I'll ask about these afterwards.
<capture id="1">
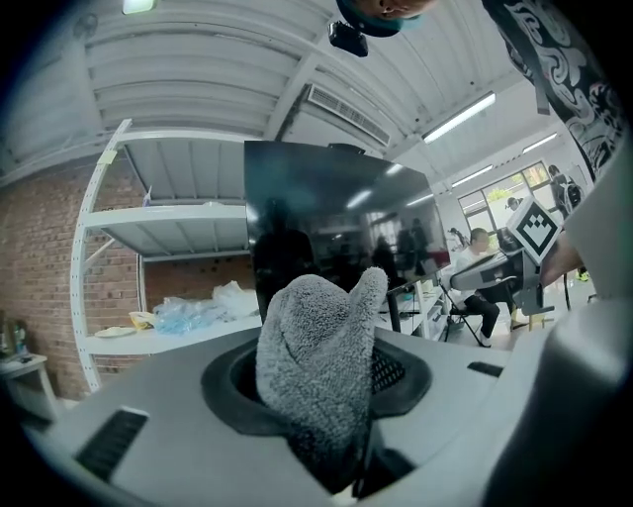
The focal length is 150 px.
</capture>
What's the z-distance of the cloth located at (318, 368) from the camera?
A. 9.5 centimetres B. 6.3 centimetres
B.

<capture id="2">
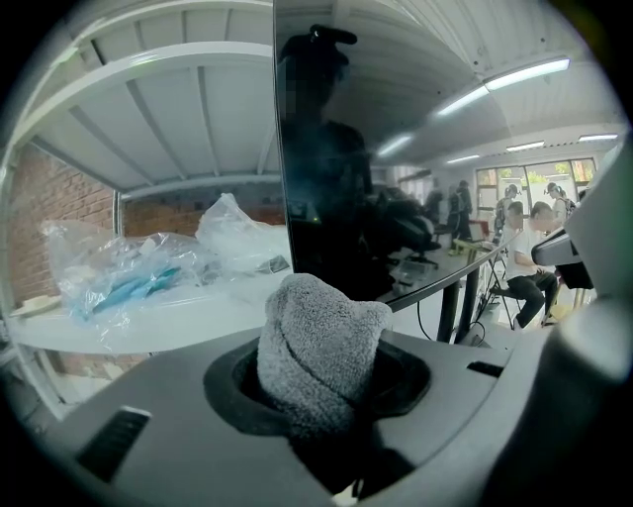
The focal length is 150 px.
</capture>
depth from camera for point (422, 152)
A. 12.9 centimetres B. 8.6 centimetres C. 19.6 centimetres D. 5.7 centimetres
A.

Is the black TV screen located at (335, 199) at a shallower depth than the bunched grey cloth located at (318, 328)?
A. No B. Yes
A.

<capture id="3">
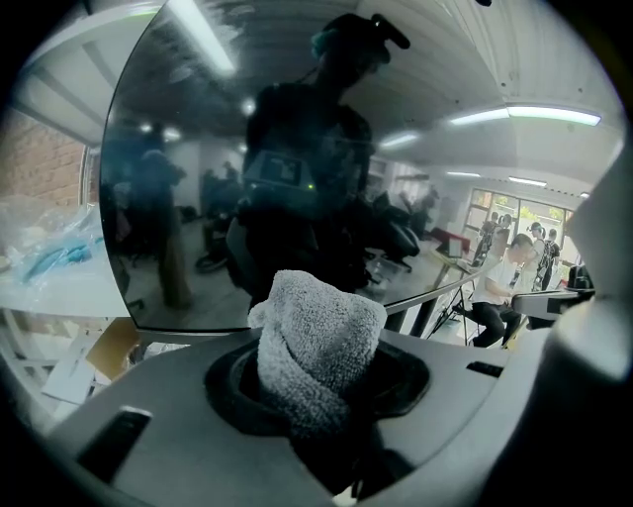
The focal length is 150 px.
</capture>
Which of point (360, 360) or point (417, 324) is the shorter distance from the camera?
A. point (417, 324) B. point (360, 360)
B.

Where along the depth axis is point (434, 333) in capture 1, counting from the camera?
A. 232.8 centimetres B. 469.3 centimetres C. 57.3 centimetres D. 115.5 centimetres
D.

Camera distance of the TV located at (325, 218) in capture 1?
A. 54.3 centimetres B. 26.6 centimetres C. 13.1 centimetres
A.

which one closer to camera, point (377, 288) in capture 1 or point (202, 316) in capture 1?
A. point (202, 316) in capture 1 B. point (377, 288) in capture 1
B.

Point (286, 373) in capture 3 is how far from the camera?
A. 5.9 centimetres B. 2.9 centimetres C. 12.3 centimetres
A.

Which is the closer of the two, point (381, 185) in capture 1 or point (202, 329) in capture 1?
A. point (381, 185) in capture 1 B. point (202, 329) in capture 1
B.

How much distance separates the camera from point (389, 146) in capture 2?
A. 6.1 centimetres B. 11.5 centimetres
B.

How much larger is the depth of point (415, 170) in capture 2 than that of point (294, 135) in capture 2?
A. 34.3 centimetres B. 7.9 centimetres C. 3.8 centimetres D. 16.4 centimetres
C.

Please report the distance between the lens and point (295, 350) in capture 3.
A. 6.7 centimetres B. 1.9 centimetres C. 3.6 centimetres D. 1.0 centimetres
A.

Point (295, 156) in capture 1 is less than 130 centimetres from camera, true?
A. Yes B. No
A.

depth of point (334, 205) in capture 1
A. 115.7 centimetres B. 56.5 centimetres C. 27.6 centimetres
B.

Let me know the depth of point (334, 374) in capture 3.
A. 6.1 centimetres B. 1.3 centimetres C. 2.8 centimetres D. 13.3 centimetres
A.

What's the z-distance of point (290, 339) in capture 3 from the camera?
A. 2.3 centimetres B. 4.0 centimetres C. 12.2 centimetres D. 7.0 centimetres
D.

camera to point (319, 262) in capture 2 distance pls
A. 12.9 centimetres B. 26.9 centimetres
A.

